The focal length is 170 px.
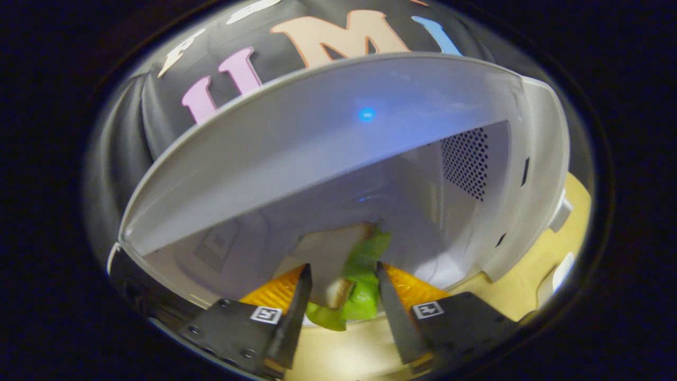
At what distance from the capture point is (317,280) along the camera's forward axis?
0.14m

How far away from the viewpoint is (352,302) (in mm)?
115

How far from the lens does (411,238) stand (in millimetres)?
202

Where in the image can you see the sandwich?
[354, 270]

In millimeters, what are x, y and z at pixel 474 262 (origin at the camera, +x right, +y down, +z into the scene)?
(137, 78, 118)

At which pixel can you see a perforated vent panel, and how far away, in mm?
(465,161), 92 mm

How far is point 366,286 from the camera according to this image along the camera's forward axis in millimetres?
122

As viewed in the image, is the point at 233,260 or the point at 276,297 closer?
the point at 276,297

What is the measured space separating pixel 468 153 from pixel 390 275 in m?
0.11

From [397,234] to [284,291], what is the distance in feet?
0.56

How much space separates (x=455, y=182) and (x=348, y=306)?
0.15 metres

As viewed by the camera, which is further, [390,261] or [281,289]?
[390,261]

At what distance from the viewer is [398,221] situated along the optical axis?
233mm

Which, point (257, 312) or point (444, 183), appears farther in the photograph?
point (444, 183)

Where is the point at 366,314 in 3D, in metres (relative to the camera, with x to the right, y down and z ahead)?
(0.024, 0.120, 0.112)

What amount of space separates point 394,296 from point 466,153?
117 mm

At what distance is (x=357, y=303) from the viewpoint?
11.4 cm

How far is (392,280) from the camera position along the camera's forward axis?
0.333ft

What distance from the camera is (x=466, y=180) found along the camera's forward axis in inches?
3.95
